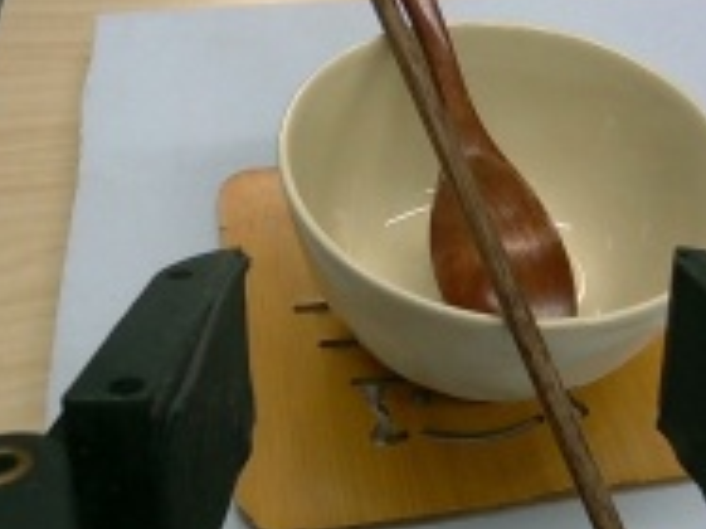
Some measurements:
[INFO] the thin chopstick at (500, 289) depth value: 17.4 centimeters
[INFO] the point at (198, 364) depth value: 8.0 centimeters
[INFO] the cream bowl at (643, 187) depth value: 24.4 centimeters
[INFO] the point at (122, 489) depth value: 7.2 centimeters
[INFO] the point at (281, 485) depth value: 22.0 centimeters
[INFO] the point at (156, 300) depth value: 9.0 centimeters
